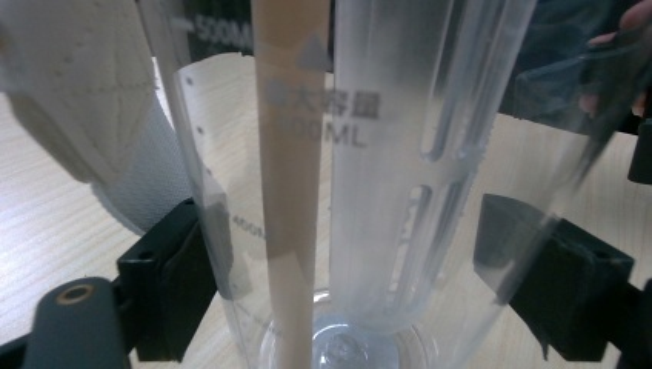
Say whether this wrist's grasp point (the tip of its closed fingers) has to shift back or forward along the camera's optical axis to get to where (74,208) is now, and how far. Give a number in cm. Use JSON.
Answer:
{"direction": "forward", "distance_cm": 8.7}

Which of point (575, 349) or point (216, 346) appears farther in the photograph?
point (216, 346)

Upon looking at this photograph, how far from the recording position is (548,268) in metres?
0.068

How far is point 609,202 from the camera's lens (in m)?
0.224

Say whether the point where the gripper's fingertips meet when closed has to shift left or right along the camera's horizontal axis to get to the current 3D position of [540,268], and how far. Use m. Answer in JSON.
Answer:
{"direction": "right", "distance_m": 0.036}

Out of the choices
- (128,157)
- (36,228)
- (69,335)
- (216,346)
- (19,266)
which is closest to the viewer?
(69,335)

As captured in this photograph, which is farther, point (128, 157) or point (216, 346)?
point (216, 346)

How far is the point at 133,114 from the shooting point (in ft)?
0.247

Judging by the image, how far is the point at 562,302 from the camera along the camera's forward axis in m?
0.063

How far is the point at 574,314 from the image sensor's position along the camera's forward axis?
0.196ft

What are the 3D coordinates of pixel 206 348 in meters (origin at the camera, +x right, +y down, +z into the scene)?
(-0.048, 0.066, 0.135)

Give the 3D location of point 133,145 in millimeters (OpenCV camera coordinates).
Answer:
(-45, -9, 78)

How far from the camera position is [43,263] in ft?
0.545

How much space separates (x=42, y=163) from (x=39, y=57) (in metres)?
0.232

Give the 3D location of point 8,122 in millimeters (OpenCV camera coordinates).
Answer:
(-276, -55, 289)

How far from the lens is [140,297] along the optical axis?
0.064 meters

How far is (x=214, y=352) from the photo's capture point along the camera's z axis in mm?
133

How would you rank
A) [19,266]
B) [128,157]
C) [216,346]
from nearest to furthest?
[128,157] → [216,346] → [19,266]

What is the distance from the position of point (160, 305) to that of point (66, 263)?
0.467 ft

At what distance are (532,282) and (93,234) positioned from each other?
0.207 meters

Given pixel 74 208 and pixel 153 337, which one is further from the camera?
pixel 74 208

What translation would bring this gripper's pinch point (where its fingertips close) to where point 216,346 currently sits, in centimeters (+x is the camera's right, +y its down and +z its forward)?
(-5.4, 5.9, 2.2)

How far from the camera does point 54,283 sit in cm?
15.7

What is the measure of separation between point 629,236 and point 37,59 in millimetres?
276

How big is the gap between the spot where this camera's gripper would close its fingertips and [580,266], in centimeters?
6.6

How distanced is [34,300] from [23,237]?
5.1 cm
